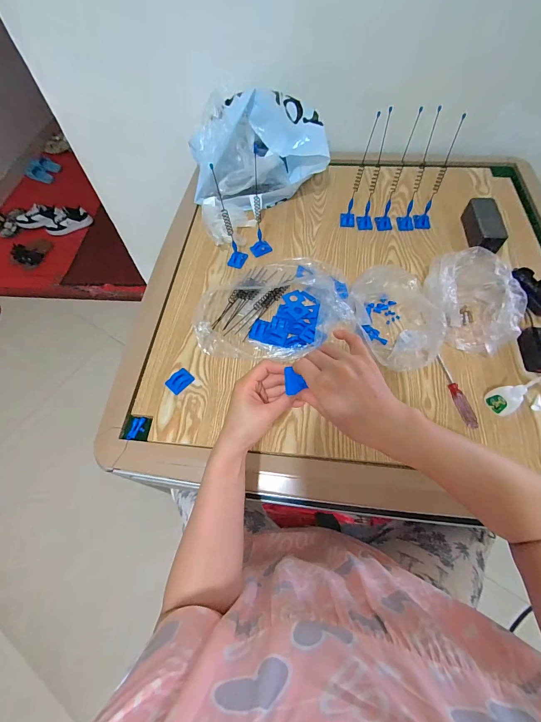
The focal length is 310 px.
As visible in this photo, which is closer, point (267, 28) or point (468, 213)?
point (468, 213)

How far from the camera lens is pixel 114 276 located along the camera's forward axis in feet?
6.006

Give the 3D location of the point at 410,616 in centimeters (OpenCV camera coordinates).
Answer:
(14.0, 25.6, 31.4)

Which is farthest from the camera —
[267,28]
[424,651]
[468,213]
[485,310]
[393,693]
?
[267,28]

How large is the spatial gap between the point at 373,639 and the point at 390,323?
0.488 m

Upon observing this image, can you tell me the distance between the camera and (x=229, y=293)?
0.667 m

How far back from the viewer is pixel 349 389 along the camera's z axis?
11.83 inches

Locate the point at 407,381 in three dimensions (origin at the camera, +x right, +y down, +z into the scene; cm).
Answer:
(24.5, 3.7, 56.0)

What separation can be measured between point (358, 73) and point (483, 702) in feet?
4.511

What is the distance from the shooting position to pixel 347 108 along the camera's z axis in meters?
1.058

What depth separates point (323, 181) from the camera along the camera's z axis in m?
0.854

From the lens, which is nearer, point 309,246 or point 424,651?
point 424,651

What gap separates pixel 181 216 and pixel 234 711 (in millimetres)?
894

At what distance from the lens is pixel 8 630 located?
1122 mm

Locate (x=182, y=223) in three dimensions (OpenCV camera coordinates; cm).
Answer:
(-22.5, -35.3, 80.6)

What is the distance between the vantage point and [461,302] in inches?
24.88

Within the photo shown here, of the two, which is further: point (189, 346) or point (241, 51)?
point (241, 51)

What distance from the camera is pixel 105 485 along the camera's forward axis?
3.941ft

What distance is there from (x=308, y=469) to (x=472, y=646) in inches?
19.26

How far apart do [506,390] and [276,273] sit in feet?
1.553

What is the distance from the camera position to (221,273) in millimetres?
704

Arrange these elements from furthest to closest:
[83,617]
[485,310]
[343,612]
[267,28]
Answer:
[83,617]
[267,28]
[485,310]
[343,612]

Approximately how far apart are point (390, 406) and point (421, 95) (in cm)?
111.8
